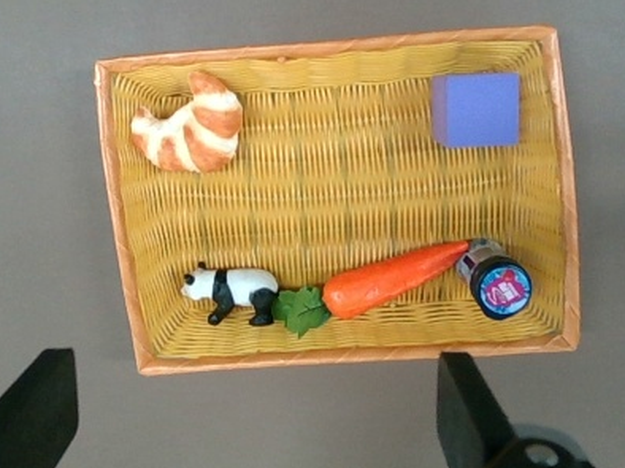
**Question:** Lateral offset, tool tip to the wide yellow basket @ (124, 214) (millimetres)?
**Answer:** It comes to 142 millimetres to the left.

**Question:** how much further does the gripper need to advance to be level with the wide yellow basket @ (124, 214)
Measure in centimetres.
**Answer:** Something like 38.2 centimetres.

